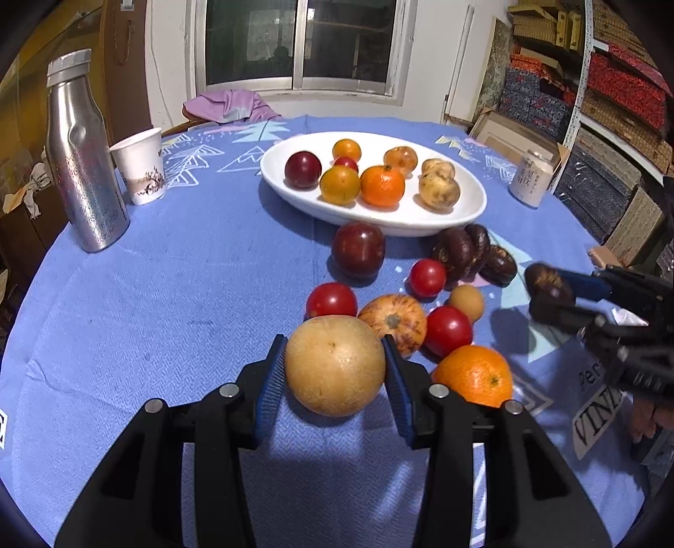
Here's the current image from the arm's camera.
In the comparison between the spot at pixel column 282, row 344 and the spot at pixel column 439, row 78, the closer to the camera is the spot at pixel column 282, row 344.
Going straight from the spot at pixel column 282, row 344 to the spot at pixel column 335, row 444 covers 5.9 cm.
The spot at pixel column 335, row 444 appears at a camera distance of 11.1 cm.
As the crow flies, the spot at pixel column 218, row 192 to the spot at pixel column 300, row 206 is 12.7 cm.
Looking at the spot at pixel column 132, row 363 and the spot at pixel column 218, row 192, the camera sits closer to the spot at pixel column 132, row 363.
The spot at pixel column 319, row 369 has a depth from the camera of 9.4 cm.
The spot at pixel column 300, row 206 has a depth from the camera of 20.9 cm.
